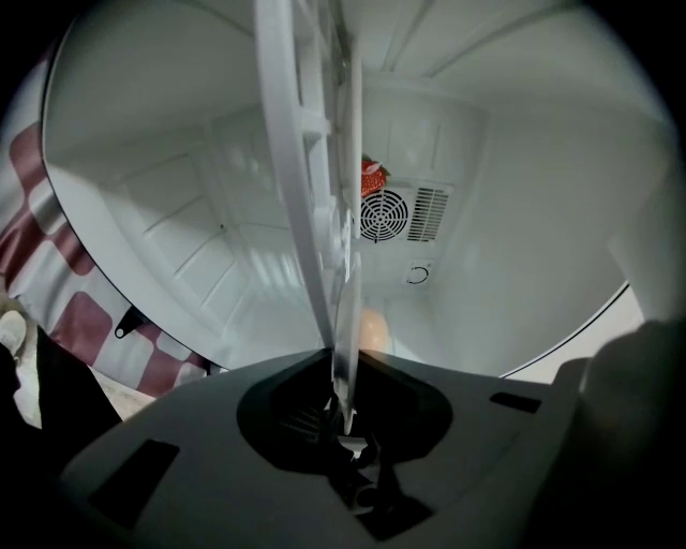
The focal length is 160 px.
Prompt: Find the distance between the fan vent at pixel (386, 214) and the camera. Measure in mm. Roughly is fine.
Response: about 212 mm

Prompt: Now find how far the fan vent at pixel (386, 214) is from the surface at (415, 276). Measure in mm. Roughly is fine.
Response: about 148 mm

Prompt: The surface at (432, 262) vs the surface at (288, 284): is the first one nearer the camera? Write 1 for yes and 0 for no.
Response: 1

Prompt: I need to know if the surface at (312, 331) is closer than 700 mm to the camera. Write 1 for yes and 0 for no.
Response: 1

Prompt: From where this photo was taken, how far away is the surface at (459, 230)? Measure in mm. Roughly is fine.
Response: about 216 mm

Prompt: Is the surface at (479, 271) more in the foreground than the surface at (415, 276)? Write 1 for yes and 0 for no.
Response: 1

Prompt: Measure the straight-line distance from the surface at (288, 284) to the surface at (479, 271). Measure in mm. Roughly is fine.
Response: about 350 mm

